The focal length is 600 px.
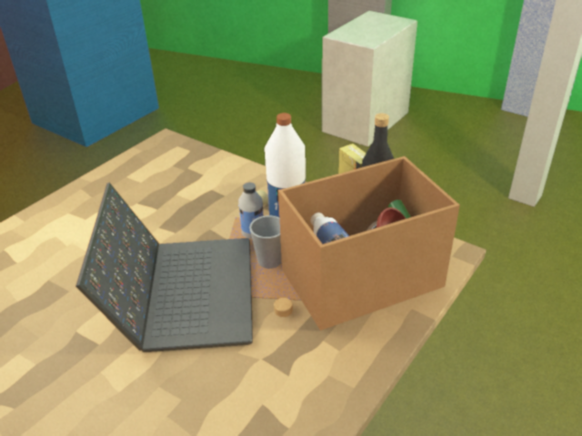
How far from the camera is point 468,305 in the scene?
2545 millimetres

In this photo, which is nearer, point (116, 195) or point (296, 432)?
point (296, 432)

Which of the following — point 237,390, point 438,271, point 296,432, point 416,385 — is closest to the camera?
point 296,432

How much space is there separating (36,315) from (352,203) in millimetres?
716

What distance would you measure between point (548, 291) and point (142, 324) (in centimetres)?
199.3

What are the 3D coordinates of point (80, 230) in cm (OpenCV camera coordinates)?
(-52.5, 3.1, 149.5)

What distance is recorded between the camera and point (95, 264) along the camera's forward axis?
1127 millimetres

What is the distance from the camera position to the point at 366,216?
136.3cm

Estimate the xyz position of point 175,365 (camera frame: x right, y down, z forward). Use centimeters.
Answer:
(-22.3, 28.4, 115.2)

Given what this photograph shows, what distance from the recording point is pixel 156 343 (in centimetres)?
117.9

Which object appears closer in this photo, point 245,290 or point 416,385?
point 245,290

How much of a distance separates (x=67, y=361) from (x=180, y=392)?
243 mm

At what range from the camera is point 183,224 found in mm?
1501

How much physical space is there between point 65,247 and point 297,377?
2.236ft

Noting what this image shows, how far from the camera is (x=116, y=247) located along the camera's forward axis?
48.36 inches

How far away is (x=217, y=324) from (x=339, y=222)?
0.35m

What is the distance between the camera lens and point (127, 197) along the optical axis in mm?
1602

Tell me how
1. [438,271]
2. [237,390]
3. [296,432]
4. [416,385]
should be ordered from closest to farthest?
[296,432] < [237,390] < [438,271] < [416,385]

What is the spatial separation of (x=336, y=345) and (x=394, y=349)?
0.372 ft

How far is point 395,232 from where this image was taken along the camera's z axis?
3.721 ft

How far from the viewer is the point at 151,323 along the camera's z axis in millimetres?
1221

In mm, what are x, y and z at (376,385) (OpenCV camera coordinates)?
(158, 309, 1103)

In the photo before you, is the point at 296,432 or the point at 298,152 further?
the point at 298,152
